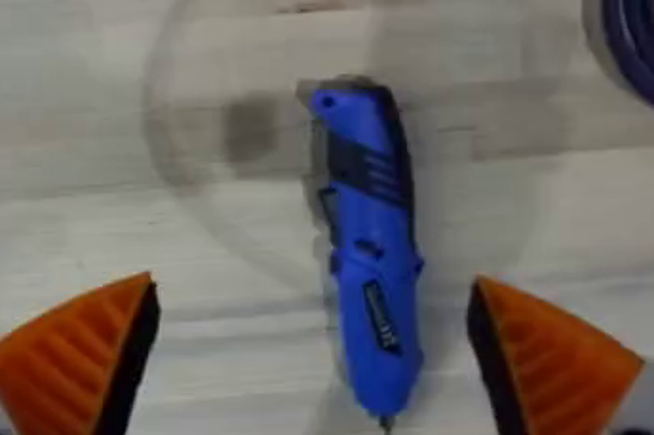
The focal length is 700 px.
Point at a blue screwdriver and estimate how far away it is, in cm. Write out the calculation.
Pixel: (367, 196)
Edges: (330, 264), (419, 253)
Size in pixels = √((419 − 330)² + (264 − 253)²) = 90 px
Actual size ≈ 5.1 cm
Distance = focal length × actual size / size in pixels = 700 × 5.1 / 90 = 39.7 cm
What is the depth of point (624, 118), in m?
0.41
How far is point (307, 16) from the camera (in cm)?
38.6
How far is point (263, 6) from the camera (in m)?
0.38
